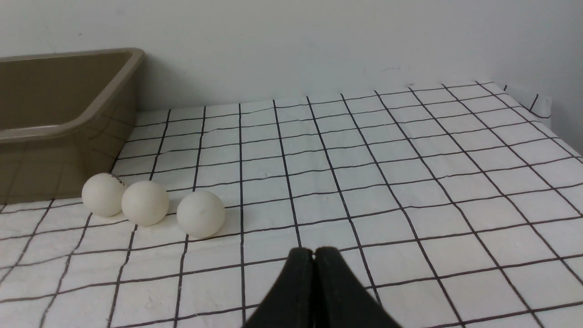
(1) The gripper's maximum opening is 20 millimetres. Is the printed ball seen at column 104, row 187 too wide to go between the fingers? (Y/N)
Solution: Y
(2) To sit in the horizontal centre of the image, should the printed ball seen at column 104, row 187 move right or left?
Solution: right
